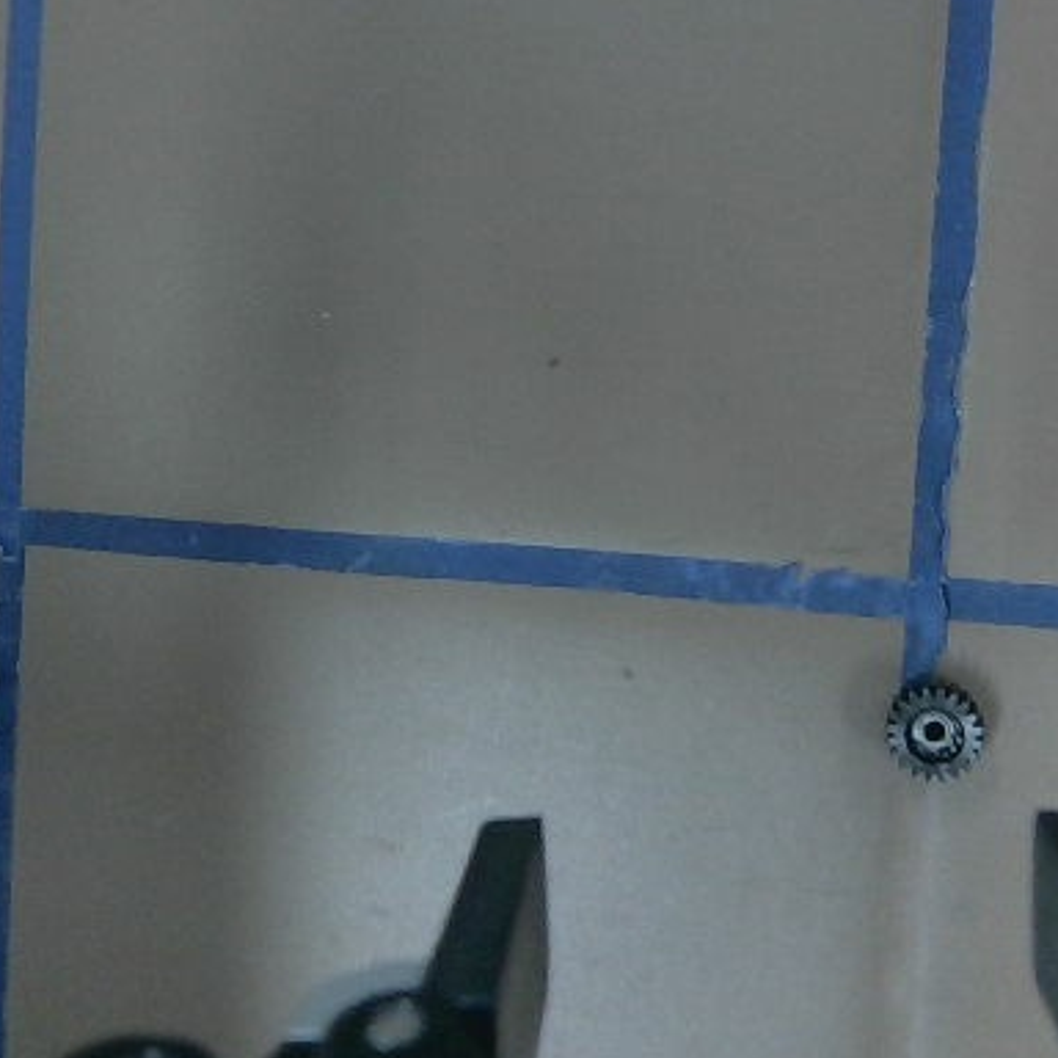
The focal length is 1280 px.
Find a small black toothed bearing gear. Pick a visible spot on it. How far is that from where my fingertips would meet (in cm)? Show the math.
Where the fingertips would meet: pixel (785, 880), depth ≈ 16.0 cm
Small black toothed bearing gear: pixel (935, 720), depth ≈ 29.2 cm
Ahead = object depth - fingertip depth = 29.2 - 16.0 = 13.2 cm
Right of the fingertips ≈ 4.4 cm
Down from the fingertips ≈ 1.1 cm
Total distance = √(ahead² + right² + down²) = √(13.2² + 4.4² + 1.1²) = 14.0 cm
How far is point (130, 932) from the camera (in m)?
0.337
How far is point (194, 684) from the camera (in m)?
0.332
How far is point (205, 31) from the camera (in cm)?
32.8
